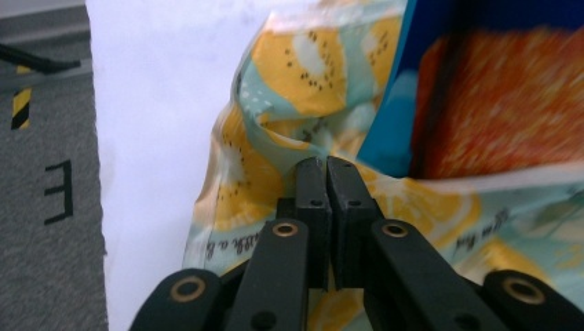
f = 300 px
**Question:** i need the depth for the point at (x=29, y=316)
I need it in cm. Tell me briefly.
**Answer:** The range from the camera to the point at (x=29, y=316) is 67.0 centimetres.

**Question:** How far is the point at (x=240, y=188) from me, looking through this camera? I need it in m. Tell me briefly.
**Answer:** Measured from the camera, the point at (x=240, y=188) is 0.110 metres away.

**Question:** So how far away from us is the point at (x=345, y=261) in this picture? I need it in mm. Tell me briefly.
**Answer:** The depth of the point at (x=345, y=261) is 79 millimetres.

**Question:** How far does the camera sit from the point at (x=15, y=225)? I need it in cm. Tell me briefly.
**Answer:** The estimated depth of the point at (x=15, y=225) from the camera is 77.1 centimetres.

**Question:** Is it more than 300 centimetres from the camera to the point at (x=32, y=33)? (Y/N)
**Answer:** N

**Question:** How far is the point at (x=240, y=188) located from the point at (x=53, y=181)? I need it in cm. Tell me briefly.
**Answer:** The point at (x=240, y=188) and the point at (x=53, y=181) are 98.4 centimetres apart.

